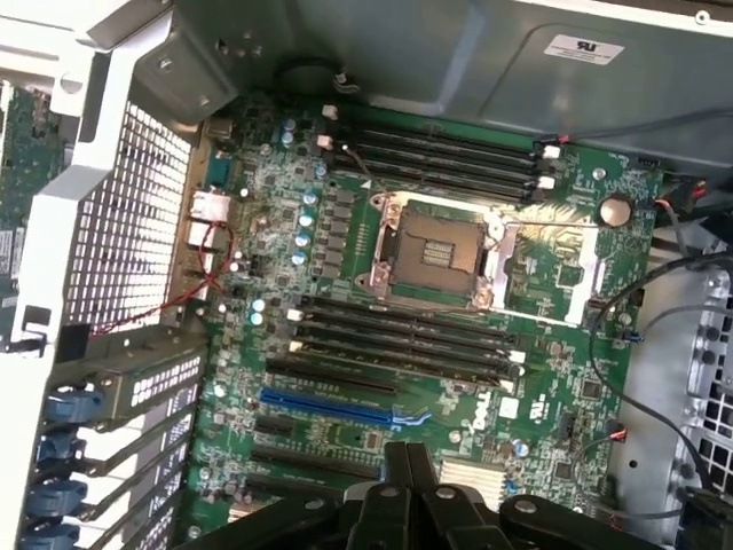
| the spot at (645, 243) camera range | 0.31 metres |
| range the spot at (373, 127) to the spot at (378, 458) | 0.23 metres |
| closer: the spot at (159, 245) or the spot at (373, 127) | the spot at (159, 245) |
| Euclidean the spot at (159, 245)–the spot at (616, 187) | 0.30 metres |
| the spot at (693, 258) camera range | 0.27 metres |
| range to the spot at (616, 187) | 0.31 metres |
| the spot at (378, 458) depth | 0.31 metres |
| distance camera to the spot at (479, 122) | 0.30 metres |
